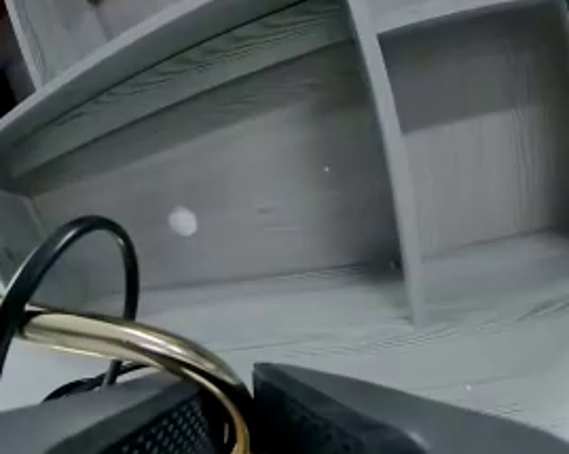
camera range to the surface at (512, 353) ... 0.230 m
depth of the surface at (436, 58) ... 0.296 m
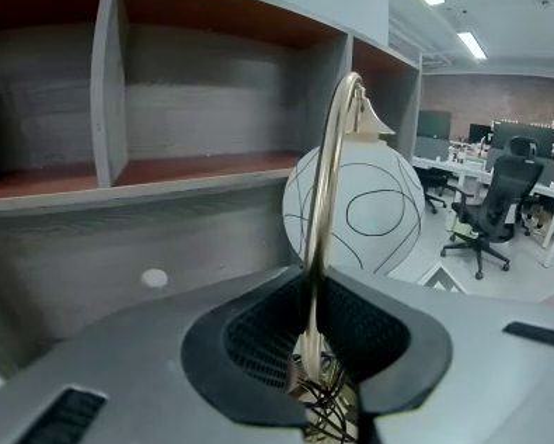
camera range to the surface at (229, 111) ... 0.304 m
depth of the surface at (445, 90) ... 3.220 m
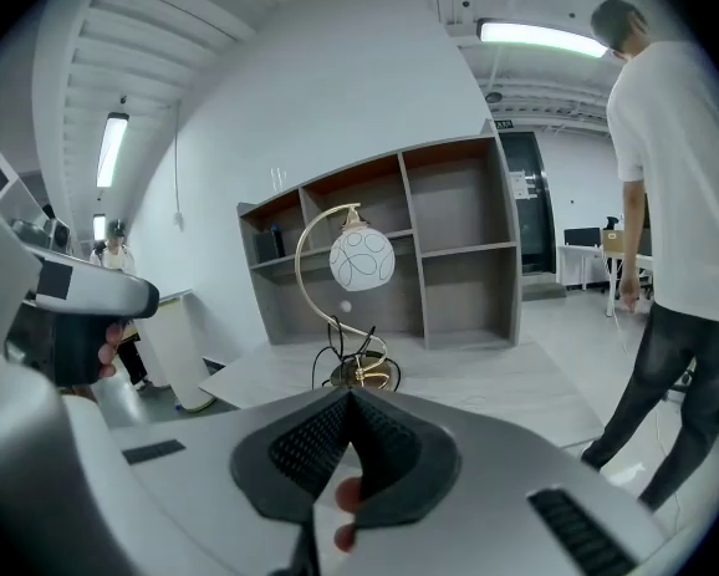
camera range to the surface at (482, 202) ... 0.466 m
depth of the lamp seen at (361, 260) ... 0.309 m
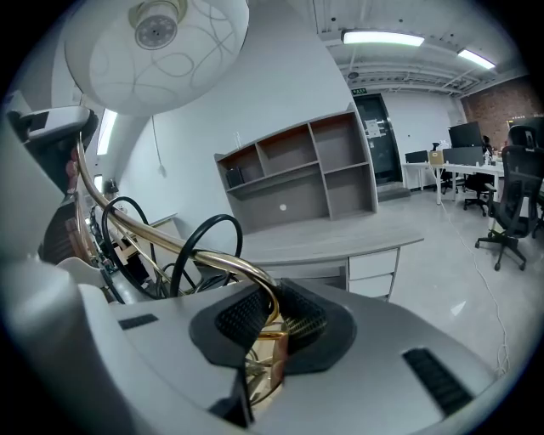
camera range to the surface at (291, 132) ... 0.612 m
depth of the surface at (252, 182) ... 0.725 m
